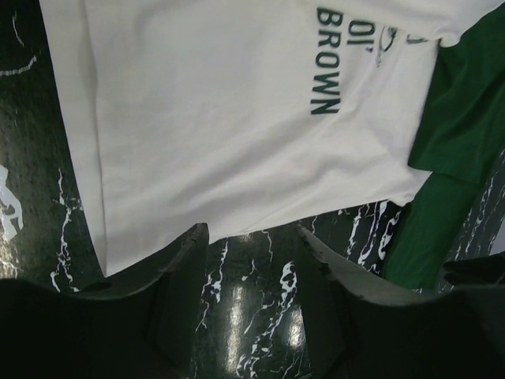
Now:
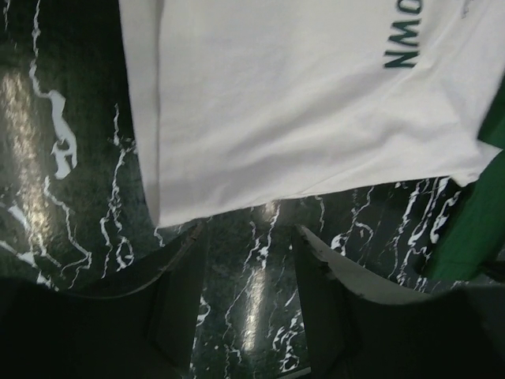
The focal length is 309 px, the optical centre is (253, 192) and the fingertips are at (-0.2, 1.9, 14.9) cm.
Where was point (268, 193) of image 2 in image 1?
[214, 234]
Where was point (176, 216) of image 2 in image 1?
[124, 263]
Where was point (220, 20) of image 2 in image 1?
[153, 87]
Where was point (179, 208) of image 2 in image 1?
[126, 256]
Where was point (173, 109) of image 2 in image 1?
[115, 168]
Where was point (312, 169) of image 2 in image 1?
[253, 208]
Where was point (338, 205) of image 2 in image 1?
[284, 236]
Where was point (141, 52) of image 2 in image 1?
[80, 122]
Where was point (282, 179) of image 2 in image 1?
[226, 220]
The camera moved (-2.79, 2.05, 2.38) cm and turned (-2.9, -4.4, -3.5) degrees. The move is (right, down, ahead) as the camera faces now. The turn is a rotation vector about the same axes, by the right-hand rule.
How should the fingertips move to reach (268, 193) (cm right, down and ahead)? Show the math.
In image 1: (214, 234)
Lens distortion: small
Without the rotation = (214, 234) rotated by (2.9, 4.4, 3.5) degrees = (236, 216)
Parallax in x = 236 − 268 = -32 px
Pixels from centre = 236 − 253 = -17 px
Depth = (focal length × move right − pixels from centre × move ahead) ÷ parallax = (309 × (-2.79) − (-17) × 2.38) ÷ (-32) = (-862.11 − (-40.46)) ÷ (-32) = -821.65 ÷ (-32) = 25.7 cm
Right of the camera = (x − centre x) × depth ÷ focal length = (268 − 253) × 25.7 ÷ 309 = 1.2 cm
Down from the camera = (y − centre y) × depth ÷ focal length = (193 − 192) × 25.7 ÷ 309 = 0.1 cm
From the fingertips = (right, down, depth) − fingertips = (1.2, 0.1, 25.7) − (-0.2, 1.9, 14.9) = (1.4, -1.8, 10.8) cm
Is that point where the fingertips would close? no
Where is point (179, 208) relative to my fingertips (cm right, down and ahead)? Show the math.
In image 1: (126, 256)
Lens distortion: small
Without the rotation = (126, 256) rotated by (2.9, 4.4, 3.5) degrees = (151, 231)
Parallax in x = 151 − 179 = -28 px
Pixels from centre = 151 − 253 = -102 px
Depth = (focal length × move right − pixels from centre × move ahead) ÷ parallax = (309 × (-2.79) − (-102) × 2.38) ÷ (-28) = (-862.11 − (-242.76)) ÷ (-28) = -619.35 ÷ (-28) = 22.1 cm
Right of the camera = (x − centre x) × depth ÷ focal length = (179 − 253) × 22.1 ÷ 309 = -5.3 cm
Down from the camera = (y − centre y) × depth ÷ focal length = (208 − 192) × 22.1 ÷ 309 = 1.1 cm
From the fingertips = (right, down, depth) − fingertips = (-5.3, 1.1, 22.1) − (-0.2, 1.9, 14.9) = (-5.1, -0.8, 7.2) cm
Is that point where the fingertips would close? no
